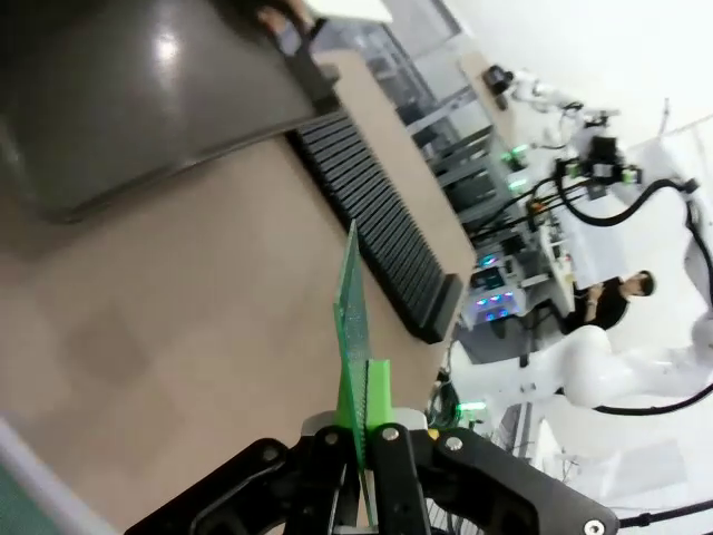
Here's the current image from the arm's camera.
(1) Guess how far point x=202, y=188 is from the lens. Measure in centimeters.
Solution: ~41 centimeters
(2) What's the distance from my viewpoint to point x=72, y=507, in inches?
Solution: ~8 inches
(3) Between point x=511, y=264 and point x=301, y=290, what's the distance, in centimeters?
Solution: ~249 centimeters
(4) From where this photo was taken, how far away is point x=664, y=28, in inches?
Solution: ~99 inches
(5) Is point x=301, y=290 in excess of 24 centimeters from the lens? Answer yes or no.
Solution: yes
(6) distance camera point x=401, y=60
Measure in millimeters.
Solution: ~3674 millimeters
